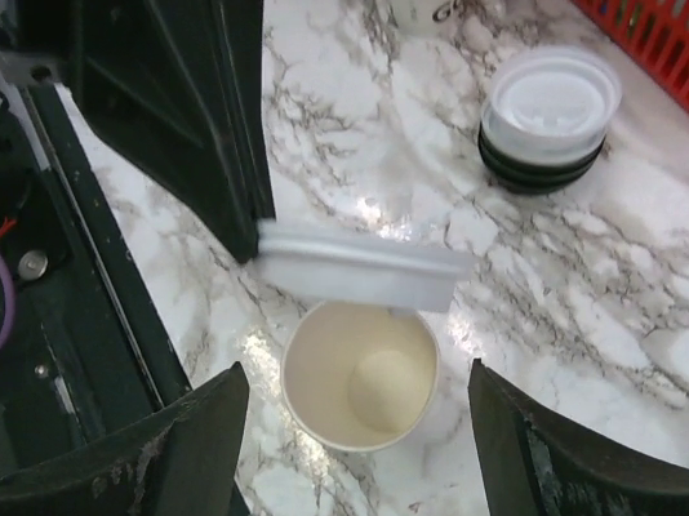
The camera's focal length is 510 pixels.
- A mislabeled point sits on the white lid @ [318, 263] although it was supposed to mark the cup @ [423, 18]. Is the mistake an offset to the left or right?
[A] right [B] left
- [B] left
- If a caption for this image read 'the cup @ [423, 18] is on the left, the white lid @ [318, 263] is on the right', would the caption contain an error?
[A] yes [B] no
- [A] yes
